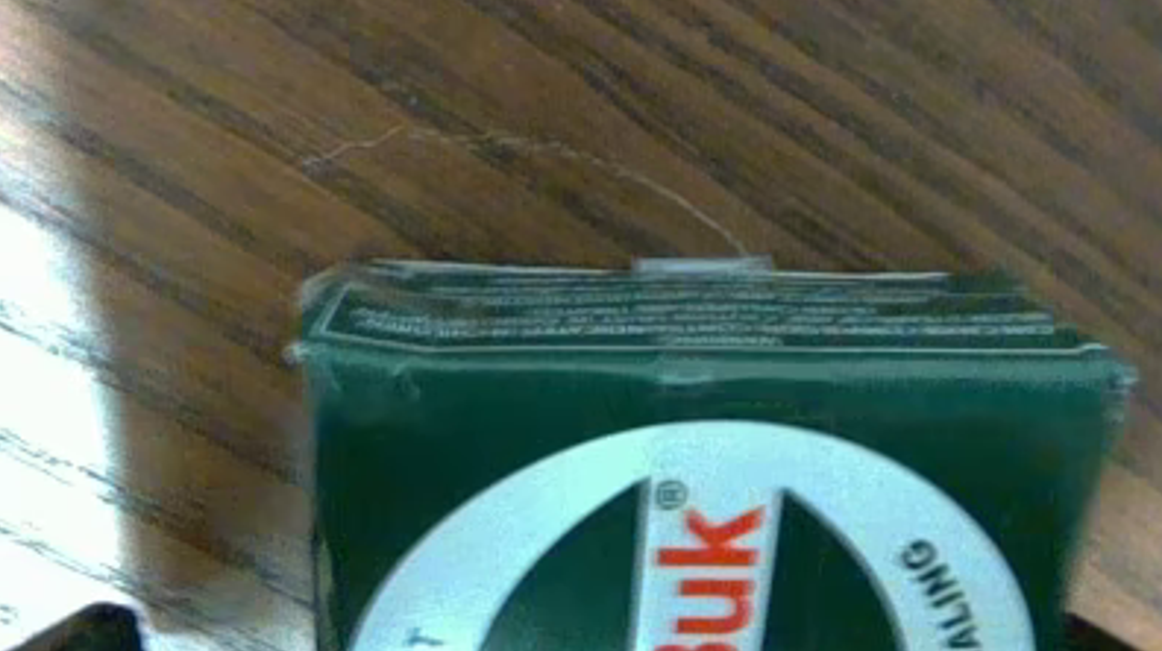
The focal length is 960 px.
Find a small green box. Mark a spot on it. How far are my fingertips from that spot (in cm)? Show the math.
Where the fingertips would meet: at (534, 650), depth ≈ 9.5 cm
Small green box: at (702, 482), depth ≈ 6.9 cm
Ahead = object depth - fingertip depth = 6.9 - 9.5 = -2.6 cm
Right of the fingertips ≈ 1.2 cm
Down from the fingertips ≈ -2.2 cm
Straight-line distance = √(ahead² + right² + down²) = √((-2.6)² + 1.2² + (-2.2)²) = 3.6 cm
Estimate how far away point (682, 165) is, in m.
0.087
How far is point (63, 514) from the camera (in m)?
0.098
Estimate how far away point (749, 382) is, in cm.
6.7
